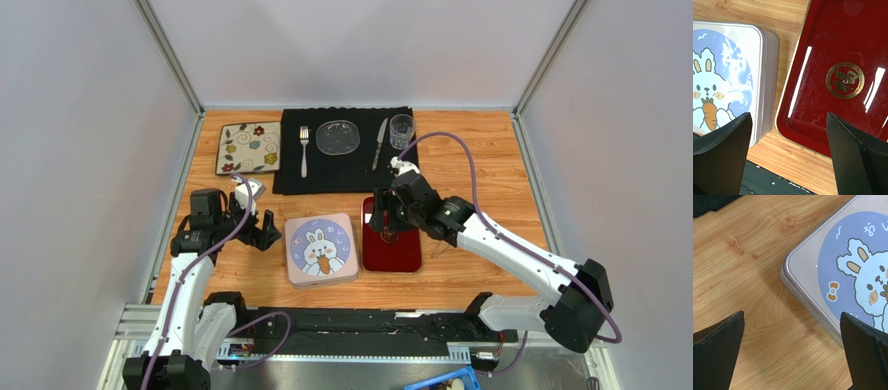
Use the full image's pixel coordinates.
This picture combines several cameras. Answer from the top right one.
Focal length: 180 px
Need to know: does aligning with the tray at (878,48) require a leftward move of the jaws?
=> No.
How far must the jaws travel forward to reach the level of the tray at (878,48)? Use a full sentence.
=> Ignoring sideways offset, the tray at (878,48) is ahead of the fingertips along the approach axis by 12.2 centimeters.
